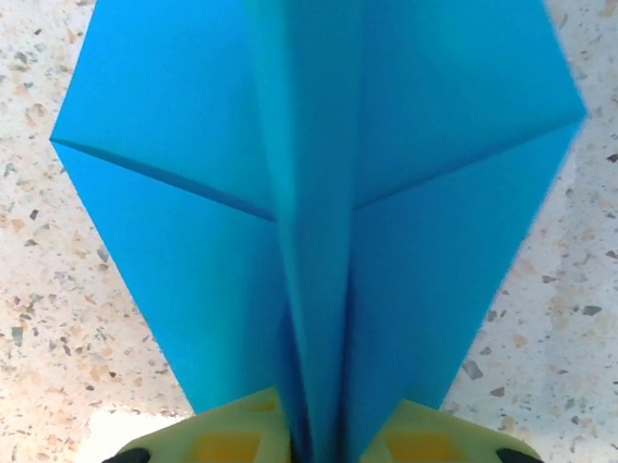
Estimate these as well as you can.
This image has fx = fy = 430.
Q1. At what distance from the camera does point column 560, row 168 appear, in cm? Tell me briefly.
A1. 8.7cm, roughly.

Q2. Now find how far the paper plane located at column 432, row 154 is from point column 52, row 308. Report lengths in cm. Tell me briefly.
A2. About 8.7cm, straight-line.

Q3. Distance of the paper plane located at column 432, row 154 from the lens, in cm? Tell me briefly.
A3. Looks like 8.3cm.

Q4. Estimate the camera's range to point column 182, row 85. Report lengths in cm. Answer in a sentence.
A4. That's 8.4cm.

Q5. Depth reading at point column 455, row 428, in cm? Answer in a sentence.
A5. The camera is 6.6cm from point column 455, row 428.

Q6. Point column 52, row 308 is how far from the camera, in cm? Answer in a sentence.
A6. I'd estimate 9.4cm.

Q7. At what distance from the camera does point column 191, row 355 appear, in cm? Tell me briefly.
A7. Roughly 9.2cm.

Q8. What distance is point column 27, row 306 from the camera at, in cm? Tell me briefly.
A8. Looks like 9.4cm.

